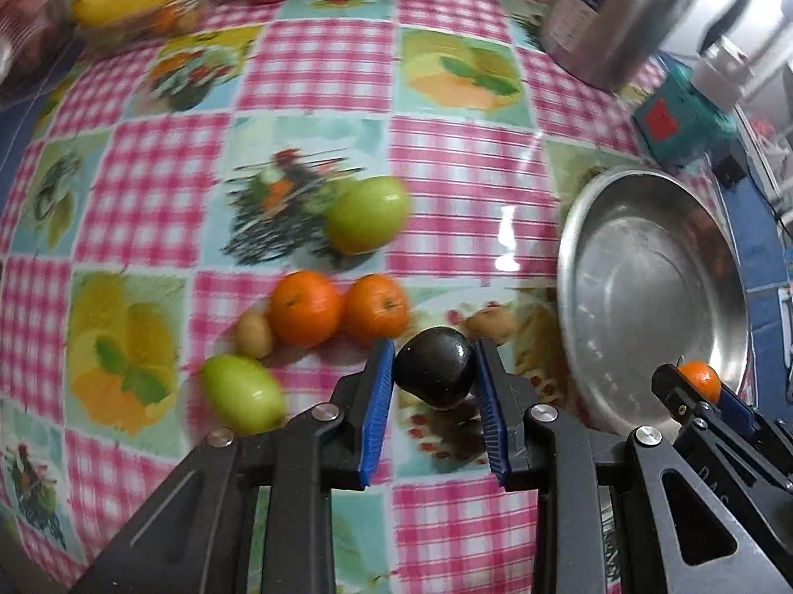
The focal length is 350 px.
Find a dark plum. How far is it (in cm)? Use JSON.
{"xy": [435, 375], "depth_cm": 11.2}
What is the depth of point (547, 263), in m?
0.236
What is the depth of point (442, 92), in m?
0.265
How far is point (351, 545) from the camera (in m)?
0.149
